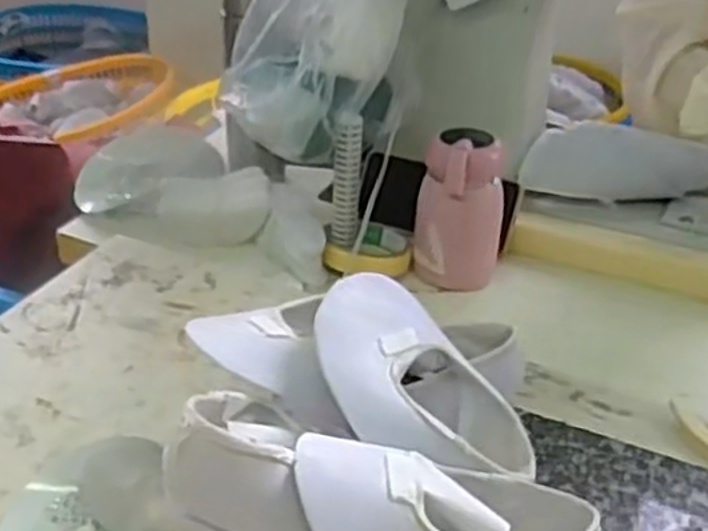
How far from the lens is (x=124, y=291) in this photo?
76.0 centimetres

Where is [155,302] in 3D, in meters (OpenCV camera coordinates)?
(-0.173, 0.032, 0.743)

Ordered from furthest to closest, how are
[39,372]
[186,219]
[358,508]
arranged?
1. [186,219]
2. [39,372]
3. [358,508]

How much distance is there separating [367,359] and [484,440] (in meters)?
0.096

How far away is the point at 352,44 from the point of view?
75.0 centimetres

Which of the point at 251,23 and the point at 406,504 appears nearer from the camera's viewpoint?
the point at 406,504

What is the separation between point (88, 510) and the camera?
1.682ft

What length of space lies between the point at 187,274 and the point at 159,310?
61 mm

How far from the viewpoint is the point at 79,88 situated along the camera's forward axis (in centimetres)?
263.1

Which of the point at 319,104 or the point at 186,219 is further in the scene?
the point at 186,219

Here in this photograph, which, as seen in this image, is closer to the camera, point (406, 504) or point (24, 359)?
point (406, 504)

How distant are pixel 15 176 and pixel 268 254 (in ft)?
1.309

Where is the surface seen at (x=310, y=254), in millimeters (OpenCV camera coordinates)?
(-43, -11, 806)

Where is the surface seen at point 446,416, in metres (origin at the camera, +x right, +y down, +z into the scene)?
(0.059, 0.099, 0.579)

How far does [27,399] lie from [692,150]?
70.7 cm

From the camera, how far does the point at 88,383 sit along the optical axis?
0.647 metres

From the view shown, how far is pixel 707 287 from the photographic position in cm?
85.4

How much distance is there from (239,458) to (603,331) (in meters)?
0.467

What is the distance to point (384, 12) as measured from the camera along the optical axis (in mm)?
760

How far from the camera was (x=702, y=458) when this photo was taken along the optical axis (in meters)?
0.600

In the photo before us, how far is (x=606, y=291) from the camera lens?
0.865m

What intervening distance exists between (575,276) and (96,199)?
0.522 m

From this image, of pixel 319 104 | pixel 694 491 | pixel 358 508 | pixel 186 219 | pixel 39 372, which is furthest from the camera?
pixel 186 219
